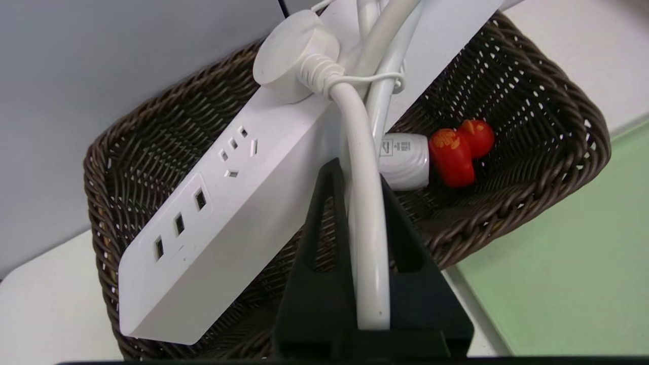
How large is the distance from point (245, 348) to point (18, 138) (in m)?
0.23

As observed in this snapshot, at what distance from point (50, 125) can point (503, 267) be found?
355mm

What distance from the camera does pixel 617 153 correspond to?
0.846ft

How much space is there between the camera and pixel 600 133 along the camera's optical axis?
172mm

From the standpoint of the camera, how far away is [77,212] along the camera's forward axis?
0.33 m

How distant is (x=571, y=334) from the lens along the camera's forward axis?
0.22 m

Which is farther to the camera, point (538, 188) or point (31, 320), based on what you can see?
point (31, 320)

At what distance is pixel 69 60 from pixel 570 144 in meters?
0.31

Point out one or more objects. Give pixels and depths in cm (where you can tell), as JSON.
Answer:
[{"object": "long white plastic power strip", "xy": [223, 223]}, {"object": "white label", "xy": [403, 160], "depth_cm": 24.1}, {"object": "small red duck-shaped toy", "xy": [459, 150], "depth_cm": 22.9}]

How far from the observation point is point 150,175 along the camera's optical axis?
26.7 centimetres

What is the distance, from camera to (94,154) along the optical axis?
0.24m

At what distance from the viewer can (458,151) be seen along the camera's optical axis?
229 millimetres

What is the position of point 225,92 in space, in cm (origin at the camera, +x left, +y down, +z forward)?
(7.8, -7.3, 26.0)

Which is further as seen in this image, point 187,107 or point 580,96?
point 187,107

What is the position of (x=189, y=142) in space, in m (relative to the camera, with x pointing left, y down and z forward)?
(0.114, -0.036, 0.278)

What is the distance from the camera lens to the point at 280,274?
0.900 feet

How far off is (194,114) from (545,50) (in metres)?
0.33

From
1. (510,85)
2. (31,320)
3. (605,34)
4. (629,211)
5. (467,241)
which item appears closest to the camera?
(467,241)
